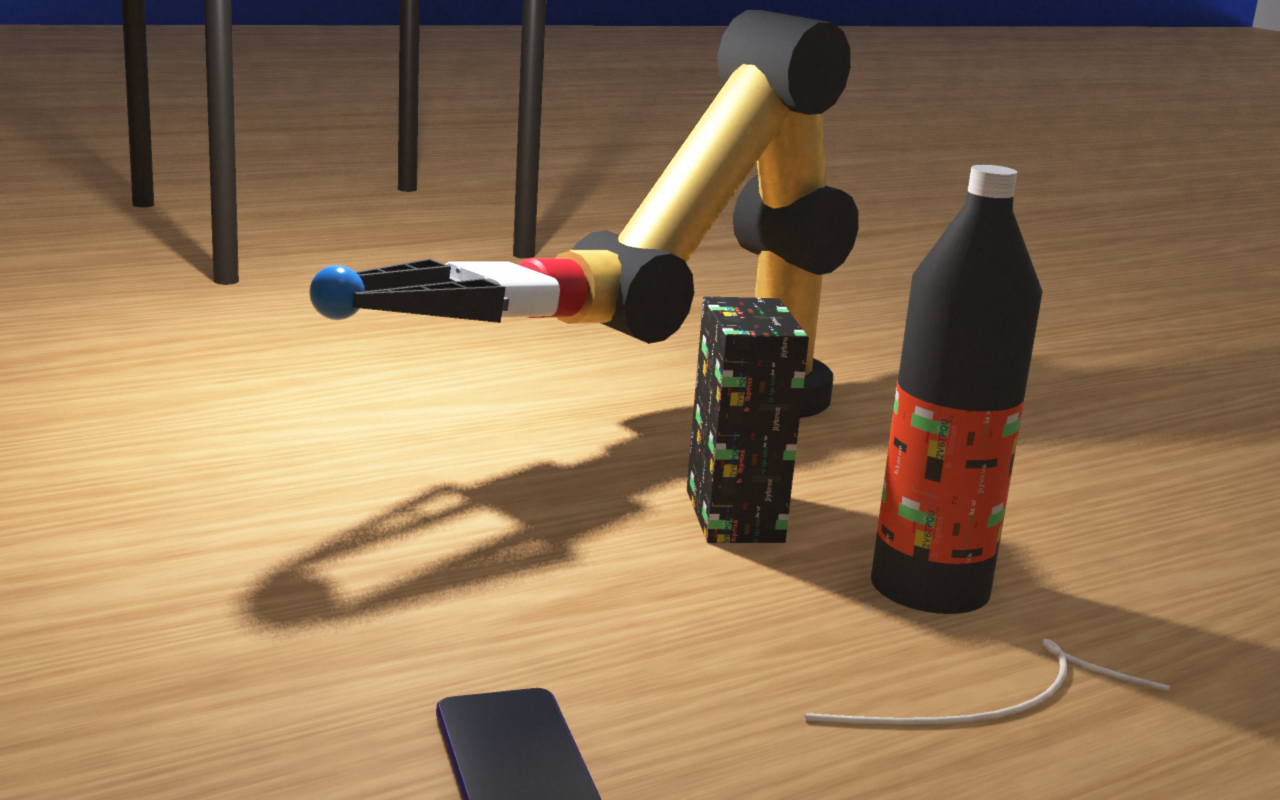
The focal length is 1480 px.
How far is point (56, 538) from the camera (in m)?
1.068
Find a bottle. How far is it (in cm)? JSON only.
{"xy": [958, 406], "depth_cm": 99.8}
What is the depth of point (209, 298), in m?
1.622
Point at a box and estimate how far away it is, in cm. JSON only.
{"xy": [746, 419], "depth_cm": 110.1}
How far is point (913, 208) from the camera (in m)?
2.294
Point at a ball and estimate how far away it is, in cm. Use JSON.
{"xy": [335, 292], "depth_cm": 105.5}
